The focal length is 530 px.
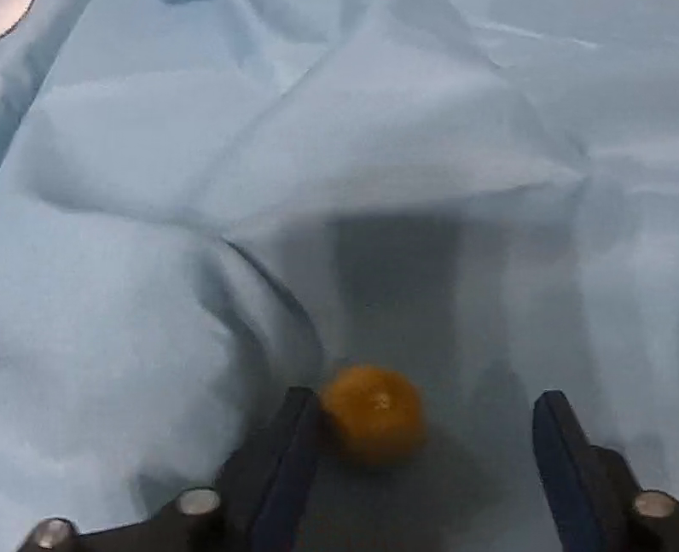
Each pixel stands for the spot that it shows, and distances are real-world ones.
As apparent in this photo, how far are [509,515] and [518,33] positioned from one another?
21.1cm

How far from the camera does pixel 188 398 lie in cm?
11.4

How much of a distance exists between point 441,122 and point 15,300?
15.1 cm

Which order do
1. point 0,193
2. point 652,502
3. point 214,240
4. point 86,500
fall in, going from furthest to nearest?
1. point 0,193
2. point 214,240
3. point 86,500
4. point 652,502

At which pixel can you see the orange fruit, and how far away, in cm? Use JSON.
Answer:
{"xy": [371, 415], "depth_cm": 12.1}

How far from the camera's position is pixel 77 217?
0.487 ft

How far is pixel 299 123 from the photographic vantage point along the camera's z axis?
17.1cm

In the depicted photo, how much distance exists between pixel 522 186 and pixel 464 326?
0.044 metres

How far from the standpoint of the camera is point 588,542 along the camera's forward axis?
0.225 feet

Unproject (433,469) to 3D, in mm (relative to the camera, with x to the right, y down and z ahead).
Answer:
(24, 51, 130)

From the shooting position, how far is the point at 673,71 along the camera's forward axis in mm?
202

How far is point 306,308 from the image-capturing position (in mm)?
151

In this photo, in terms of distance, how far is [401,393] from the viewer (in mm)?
124

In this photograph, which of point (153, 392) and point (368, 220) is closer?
point (153, 392)

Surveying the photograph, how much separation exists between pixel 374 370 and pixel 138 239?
0.074 meters

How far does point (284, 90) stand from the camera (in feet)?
0.658

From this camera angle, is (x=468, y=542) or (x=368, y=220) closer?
(x=468, y=542)

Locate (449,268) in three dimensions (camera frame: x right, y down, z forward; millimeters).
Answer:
(32, -2, 151)
